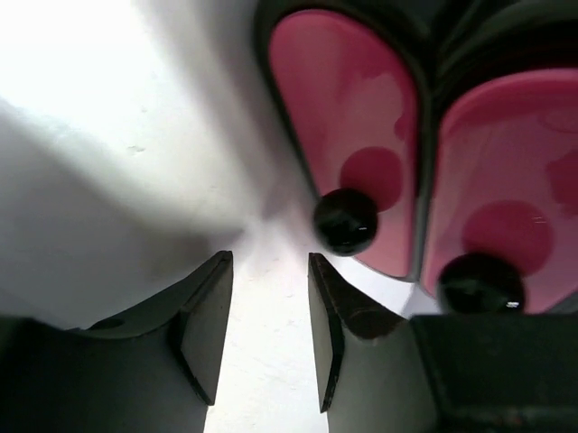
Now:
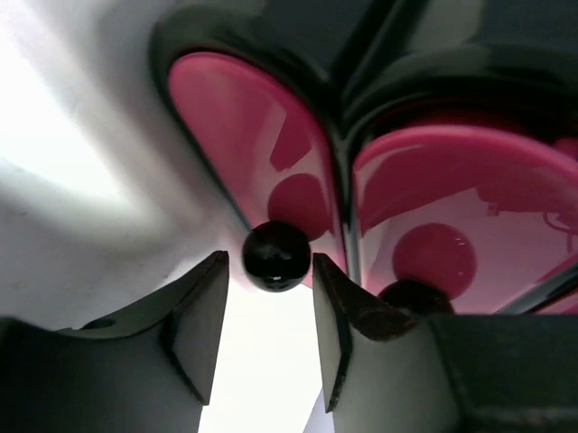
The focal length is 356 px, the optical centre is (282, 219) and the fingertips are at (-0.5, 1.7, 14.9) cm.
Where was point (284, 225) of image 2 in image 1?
[355, 193]
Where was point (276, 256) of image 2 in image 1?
[345, 223]
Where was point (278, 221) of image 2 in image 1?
[349, 188]
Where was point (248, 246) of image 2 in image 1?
[317, 212]
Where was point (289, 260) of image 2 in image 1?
[358, 227]
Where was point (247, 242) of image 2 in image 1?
[317, 207]
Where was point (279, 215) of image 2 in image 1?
[351, 182]
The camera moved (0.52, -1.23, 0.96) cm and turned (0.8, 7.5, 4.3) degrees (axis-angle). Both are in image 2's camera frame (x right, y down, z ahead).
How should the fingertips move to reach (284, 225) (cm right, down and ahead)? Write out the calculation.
Match in image 1: (355, 193)
Lens distortion: small
Corrected for the turn = (355, 193) rotated by (-0.8, -7.5, -4.3) degrees = (306, 195)
Parallax in y = 195 - 225 = -30 px
Pixels from centre = 195 - 219 = -24 px
Depth = (focal length * move down - pixels from centre * move ahead) / parallax = (356 * (-1.23) - (-24) * 0.96) / (-30) = (-437.88 - (-23.04)) / (-30) = -414.84 / (-30) = 13.8 cm
Right of the camera = (x - centre x) * depth / focal length = (284 - 282) * 13.8 / 356 = 0.1 cm
Down from the camera = (y - centre y) * depth / focal length = (225 - 219) * 13.8 / 356 = 0.2 cm
From the fingertips = (right, down, depth) - fingertips = (0.1, 0.2, 13.8) - (-0.5, 1.7, 14.9) = (0.6, -1.5, -1.1) cm
Between the fingers? maybe
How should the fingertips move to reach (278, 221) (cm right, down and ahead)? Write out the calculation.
Match in image 1: (349, 188)
Lens distortion: small
Corrected for the turn = (349, 188) rotated by (-0.8, -7.5, -4.3) degrees = (299, 190)
Parallax in y = 190 - 221 = -31 px
Pixels from centre = 190 - 219 = -29 px
Depth = (focal length * move down - pixels from centre * move ahead) / parallax = (356 * (-1.23) - (-29) * 0.96) / (-31) = (-437.88 - (-27.84)) / (-31) = -410.04 / (-31) = 13.2 cm
Right of the camera = (x - centre x) * depth / focal length = (278 - 282) * 13.2 / 356 = -0.1 cm
Down from the camera = (y - centre y) * depth / focal length = (221 - 219) * 13.2 / 356 = 0.1 cm
From the fingertips = (right, down, depth) - fingertips = (-0.1, 0.1, 13.2) - (-0.5, 1.7, 14.9) = (0.4, -1.6, -1.7) cm
Between the fingers? no
